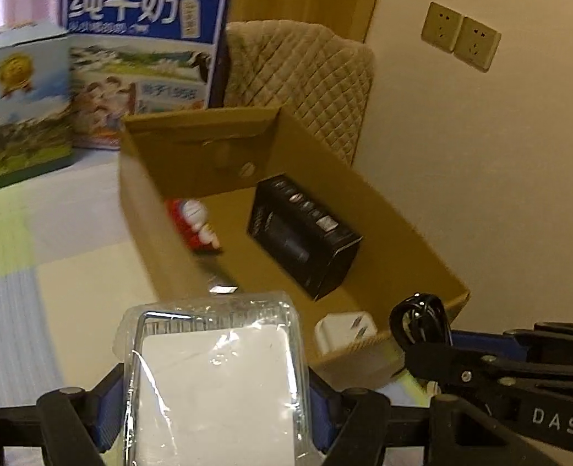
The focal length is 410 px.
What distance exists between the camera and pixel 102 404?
9.8 cm

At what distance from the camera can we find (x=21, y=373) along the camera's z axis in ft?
0.959

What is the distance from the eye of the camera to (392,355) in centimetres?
31.8

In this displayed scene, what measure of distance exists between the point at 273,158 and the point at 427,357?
0.410 metres

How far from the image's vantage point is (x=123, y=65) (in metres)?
0.502

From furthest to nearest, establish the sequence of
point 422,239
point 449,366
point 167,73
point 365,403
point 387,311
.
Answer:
point 167,73 → point 387,311 → point 422,239 → point 449,366 → point 365,403

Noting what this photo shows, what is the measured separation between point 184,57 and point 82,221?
257 mm

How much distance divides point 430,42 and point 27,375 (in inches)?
35.42

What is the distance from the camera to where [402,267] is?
401 mm

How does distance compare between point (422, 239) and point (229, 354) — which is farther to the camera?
point (422, 239)

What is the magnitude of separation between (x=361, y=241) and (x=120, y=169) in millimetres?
280

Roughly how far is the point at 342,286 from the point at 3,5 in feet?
4.314

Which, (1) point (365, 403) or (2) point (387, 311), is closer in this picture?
(1) point (365, 403)

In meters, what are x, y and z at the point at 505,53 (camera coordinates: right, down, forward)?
(0.433, -0.348, 0.659)

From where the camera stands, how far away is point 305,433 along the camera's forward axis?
114 millimetres

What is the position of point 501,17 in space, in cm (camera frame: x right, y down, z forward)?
(43.1, -41.7, 63.5)

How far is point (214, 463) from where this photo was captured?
0.351 feet

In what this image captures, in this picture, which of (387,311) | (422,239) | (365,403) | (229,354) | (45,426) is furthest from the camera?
(387,311)

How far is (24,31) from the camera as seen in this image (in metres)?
0.402

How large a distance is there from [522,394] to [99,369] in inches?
12.93

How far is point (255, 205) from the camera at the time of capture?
0.481 m

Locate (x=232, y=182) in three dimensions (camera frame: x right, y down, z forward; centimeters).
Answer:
(-7.4, -7.1, 56.2)

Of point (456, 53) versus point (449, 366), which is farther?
point (456, 53)
